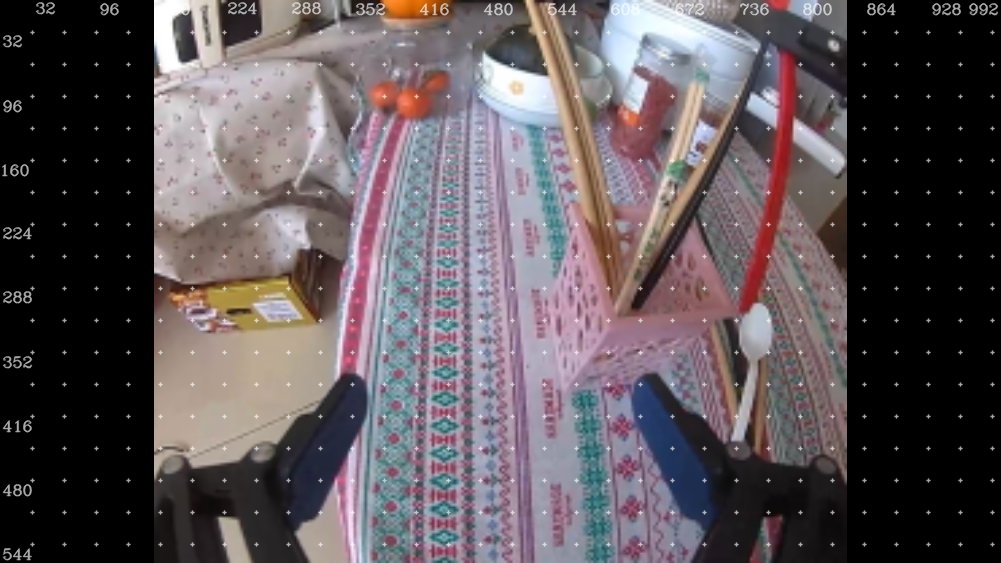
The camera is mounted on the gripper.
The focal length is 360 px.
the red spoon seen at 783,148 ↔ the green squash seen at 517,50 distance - 32 cm
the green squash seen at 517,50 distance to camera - 34 cm
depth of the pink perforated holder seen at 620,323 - 14 cm
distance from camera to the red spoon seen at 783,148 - 10 cm
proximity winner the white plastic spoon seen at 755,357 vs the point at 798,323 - the white plastic spoon seen at 755,357
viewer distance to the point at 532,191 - 33 cm
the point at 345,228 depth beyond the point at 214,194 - 19 cm
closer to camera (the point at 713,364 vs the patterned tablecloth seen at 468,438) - the patterned tablecloth seen at 468,438
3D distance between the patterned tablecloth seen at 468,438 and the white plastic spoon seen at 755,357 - 24 cm
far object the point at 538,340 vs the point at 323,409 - the point at 538,340
